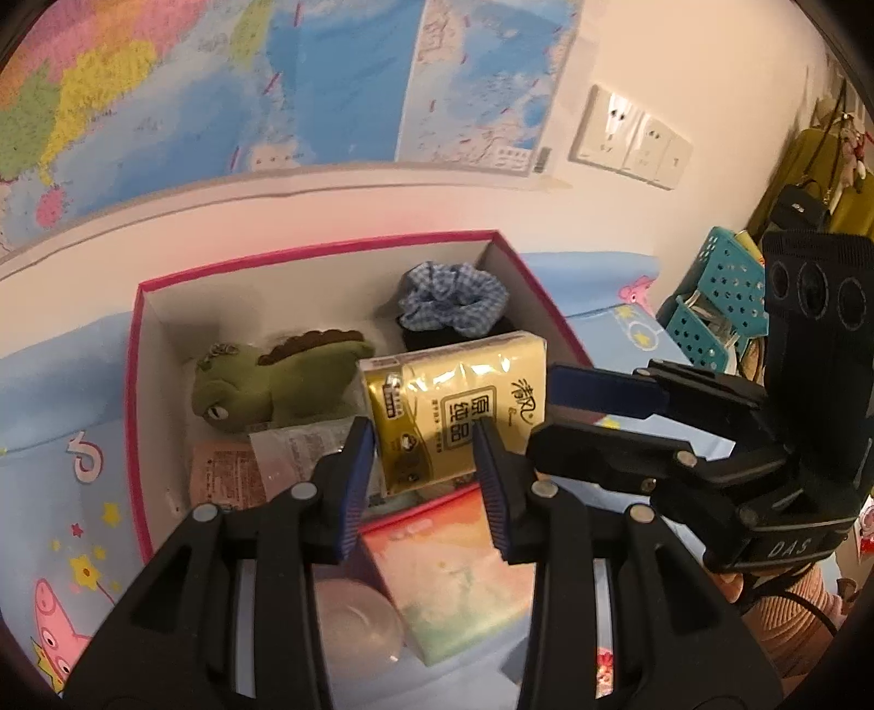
(1) Distance of the green plush @ (244, 385) relative to the pink-rimmed box @ (341, 284)? I need it in inches.
Solution: 4.2 inches.
(2) What size is the blue checked scrunchie @ (459, 296) along its longest edge? I need it in inches.
Solution: 3.1 inches.
(3) For a 3 inches opening, is the blue checked scrunchie @ (459, 296) narrow enough?
Solution: Yes.
